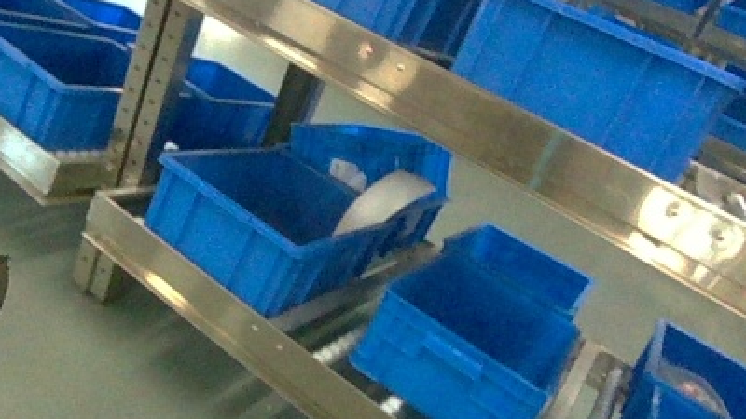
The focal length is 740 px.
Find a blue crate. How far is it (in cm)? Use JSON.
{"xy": [620, 88], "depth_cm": 101.8}
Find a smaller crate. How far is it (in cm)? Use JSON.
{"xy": [71, 92], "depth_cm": 157.8}
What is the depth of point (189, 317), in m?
1.367
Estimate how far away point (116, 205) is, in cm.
146.3
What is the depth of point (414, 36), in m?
1.225
